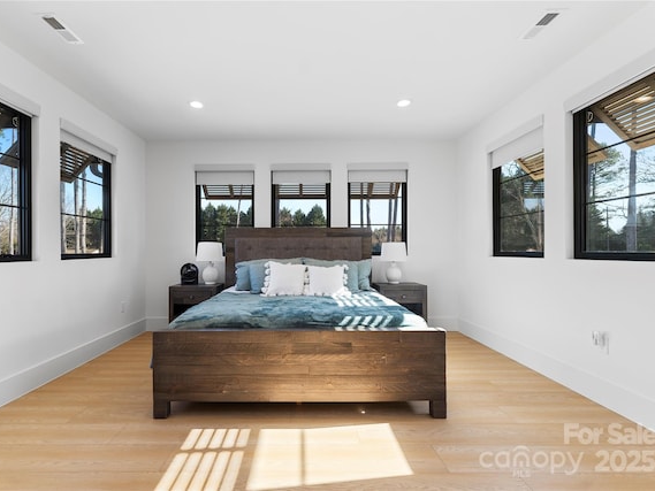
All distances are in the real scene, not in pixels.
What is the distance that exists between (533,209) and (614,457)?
86.9 inches

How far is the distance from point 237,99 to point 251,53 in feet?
2.84

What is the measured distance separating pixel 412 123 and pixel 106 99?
3008 millimetres

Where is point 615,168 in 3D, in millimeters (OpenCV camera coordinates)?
(1922, -516, 2779)

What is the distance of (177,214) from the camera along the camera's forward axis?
4991 mm

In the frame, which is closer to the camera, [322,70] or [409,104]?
[322,70]

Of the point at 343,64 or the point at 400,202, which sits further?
the point at 400,202

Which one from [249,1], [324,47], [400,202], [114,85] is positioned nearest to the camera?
[249,1]

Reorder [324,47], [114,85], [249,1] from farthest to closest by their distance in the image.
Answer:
[114,85] → [324,47] → [249,1]

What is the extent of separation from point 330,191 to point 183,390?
3.16 meters

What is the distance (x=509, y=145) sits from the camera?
396 centimetres

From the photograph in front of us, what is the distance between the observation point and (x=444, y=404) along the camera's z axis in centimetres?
246

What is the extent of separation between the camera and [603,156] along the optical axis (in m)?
2.87

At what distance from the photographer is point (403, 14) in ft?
7.67

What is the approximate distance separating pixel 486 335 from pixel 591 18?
293 cm

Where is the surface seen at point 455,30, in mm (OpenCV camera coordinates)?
(785, -1328, 2528)

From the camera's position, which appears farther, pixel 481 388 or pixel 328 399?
pixel 481 388

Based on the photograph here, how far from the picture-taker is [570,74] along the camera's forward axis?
3.01 m

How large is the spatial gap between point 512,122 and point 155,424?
149 inches

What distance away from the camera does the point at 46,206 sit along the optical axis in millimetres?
3090

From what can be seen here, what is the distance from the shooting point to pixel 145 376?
10.4 feet

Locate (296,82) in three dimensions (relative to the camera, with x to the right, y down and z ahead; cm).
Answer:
(-25, -131, 324)

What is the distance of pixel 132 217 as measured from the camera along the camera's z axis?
4.64 metres
